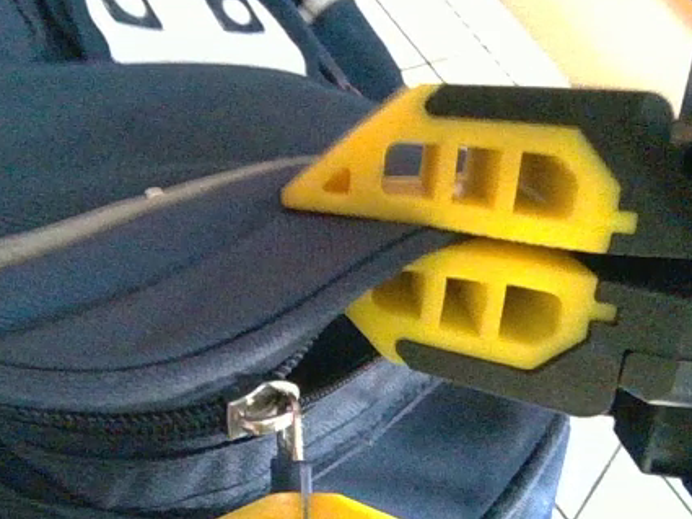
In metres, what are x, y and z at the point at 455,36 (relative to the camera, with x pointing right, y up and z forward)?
(0.096, 0.198, 0.594)

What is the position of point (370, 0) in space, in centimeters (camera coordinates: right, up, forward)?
(1.9, 21.2, 54.4)

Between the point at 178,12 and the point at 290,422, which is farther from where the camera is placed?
the point at 178,12

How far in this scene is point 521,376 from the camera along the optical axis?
122 mm

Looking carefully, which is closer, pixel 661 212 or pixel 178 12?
pixel 661 212

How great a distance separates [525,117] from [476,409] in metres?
0.098

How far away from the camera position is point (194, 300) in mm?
111

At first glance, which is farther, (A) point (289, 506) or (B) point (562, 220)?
(B) point (562, 220)

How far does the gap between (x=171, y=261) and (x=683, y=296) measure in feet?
0.290

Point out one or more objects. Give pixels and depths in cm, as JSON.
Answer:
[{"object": "silver zipper slider", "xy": [264, 407], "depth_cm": 10.5}]

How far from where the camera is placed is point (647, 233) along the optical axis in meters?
0.110

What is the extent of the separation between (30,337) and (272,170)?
0.066m

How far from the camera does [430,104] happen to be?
11.7 centimetres

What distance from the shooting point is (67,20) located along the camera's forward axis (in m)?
0.240

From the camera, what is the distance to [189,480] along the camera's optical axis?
11.4 centimetres

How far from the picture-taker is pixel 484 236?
125 mm

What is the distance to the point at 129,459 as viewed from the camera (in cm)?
10.8
